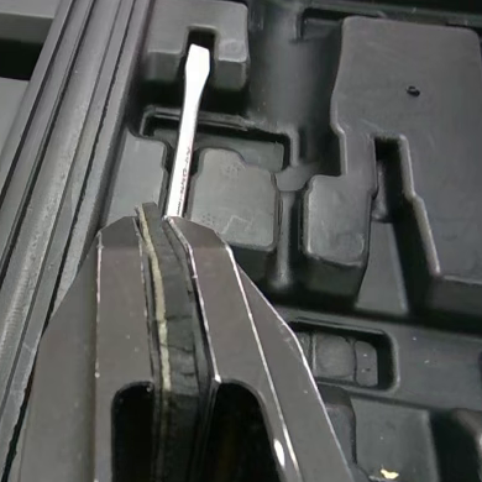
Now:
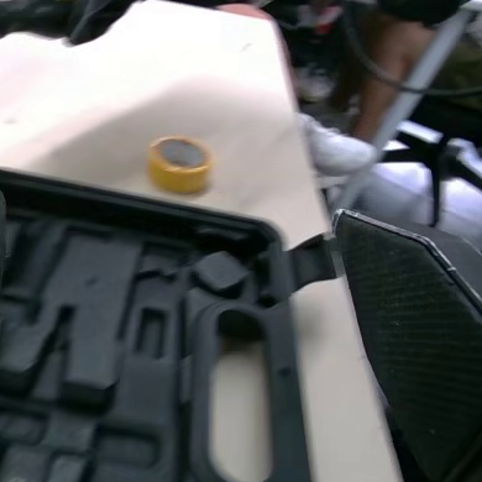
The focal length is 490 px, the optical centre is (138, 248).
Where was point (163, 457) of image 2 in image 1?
out of view
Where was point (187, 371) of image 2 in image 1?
out of view
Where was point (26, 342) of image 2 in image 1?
[336, 209]
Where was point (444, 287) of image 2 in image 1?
on the gripper
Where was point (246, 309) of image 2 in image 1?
out of view
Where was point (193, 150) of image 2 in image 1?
out of view
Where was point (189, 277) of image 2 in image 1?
out of view
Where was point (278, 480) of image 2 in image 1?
out of view
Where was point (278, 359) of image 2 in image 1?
out of view
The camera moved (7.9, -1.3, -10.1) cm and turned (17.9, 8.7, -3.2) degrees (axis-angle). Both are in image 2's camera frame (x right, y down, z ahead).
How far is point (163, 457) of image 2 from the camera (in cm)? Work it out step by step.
Same point in image 1: out of view, so can't triangulate
Depth by eye ≈ 20.5 cm
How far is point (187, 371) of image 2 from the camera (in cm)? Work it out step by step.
Same point in image 1: out of view, so can't triangulate
Depth by eye ≈ 22.1 cm
